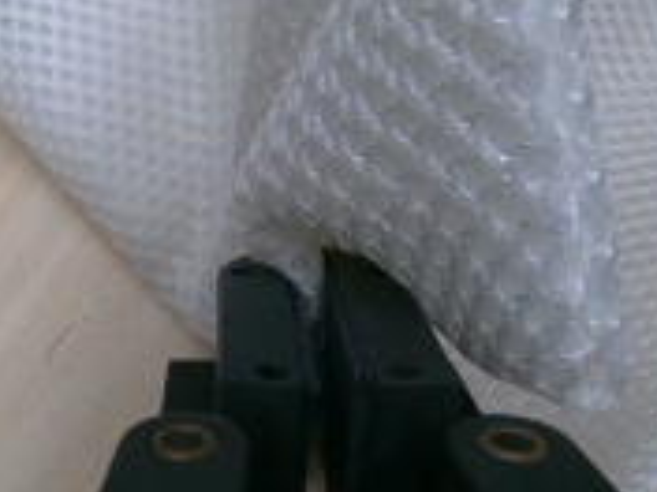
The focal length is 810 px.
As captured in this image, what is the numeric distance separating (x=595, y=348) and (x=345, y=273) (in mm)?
31

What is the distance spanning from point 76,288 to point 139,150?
3.2 cm

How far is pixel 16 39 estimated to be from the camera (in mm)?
168

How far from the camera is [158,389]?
6.30 inches

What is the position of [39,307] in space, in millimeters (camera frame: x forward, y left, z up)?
(164, 61, -13)

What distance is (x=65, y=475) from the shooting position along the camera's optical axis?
153 mm

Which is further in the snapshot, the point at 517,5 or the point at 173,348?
the point at 173,348

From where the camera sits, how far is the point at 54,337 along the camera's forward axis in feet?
0.533

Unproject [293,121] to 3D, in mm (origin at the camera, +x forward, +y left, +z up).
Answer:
(107, 5, 16)

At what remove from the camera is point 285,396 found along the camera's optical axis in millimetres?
83

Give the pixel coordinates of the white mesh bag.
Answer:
(423, 113)

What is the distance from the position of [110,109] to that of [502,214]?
0.329ft

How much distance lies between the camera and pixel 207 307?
0.160m

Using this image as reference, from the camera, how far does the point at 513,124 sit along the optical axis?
0.091 metres

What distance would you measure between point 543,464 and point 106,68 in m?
0.129

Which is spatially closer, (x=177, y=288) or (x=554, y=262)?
(x=554, y=262)

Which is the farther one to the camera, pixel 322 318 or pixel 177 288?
pixel 177 288

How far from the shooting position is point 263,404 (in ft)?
0.272
